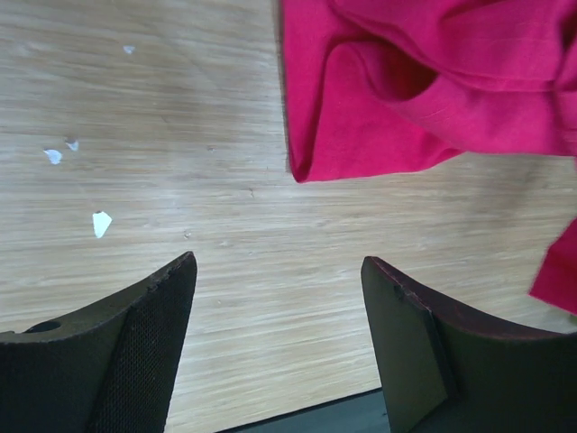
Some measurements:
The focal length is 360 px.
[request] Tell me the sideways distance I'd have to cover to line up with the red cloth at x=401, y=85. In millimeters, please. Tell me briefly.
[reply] Approximately 63mm right.
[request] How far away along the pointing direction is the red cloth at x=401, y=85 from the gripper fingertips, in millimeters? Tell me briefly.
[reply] About 89mm.
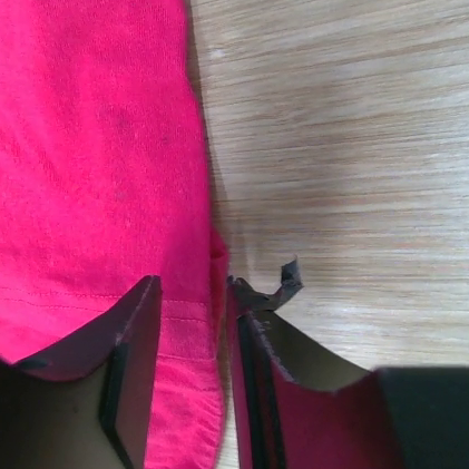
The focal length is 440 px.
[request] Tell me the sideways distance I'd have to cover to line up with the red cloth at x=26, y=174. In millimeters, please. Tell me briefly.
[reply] Approximately 67mm left.
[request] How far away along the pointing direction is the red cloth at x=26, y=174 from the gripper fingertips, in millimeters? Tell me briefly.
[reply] About 48mm.
